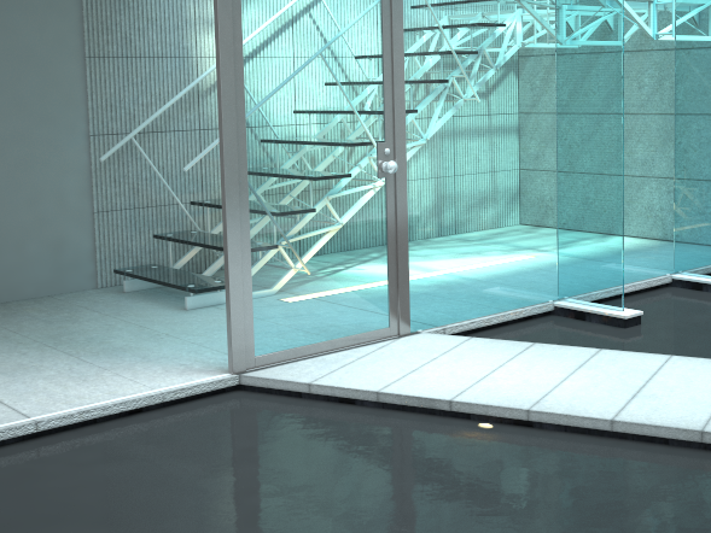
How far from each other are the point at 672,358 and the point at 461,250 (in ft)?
3.49

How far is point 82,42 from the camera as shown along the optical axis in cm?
551

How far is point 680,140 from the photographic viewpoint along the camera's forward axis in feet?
18.0

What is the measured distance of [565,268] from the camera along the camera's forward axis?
16.4 feet

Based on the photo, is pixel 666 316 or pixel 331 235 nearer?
pixel 331 235

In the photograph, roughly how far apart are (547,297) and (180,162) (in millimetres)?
2209

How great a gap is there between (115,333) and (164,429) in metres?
1.23

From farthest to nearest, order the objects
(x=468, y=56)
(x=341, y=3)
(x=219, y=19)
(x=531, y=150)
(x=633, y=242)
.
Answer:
(x=633, y=242) > (x=531, y=150) > (x=468, y=56) > (x=341, y=3) > (x=219, y=19)

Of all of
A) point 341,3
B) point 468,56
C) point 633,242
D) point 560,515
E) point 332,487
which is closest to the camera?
point 560,515

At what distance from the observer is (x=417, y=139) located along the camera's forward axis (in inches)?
172

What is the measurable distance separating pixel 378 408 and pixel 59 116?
271 cm

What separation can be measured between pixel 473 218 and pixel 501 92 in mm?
577

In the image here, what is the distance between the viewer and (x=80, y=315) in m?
5.07

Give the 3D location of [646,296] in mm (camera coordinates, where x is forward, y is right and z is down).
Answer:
(5378, 1473, 150)

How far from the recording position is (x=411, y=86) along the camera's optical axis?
4.33 metres

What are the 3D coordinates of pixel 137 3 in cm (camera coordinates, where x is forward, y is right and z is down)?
(566, -116, -140)

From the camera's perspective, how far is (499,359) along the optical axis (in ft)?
13.2

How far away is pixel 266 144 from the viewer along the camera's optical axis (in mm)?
3924

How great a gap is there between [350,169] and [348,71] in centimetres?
38

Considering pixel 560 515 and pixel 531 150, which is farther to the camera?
pixel 531 150

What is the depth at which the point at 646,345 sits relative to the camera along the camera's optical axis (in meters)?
4.39

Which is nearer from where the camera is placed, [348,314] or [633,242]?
[348,314]

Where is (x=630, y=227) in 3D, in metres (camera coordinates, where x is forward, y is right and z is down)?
(5.35, 1.39, -0.20)
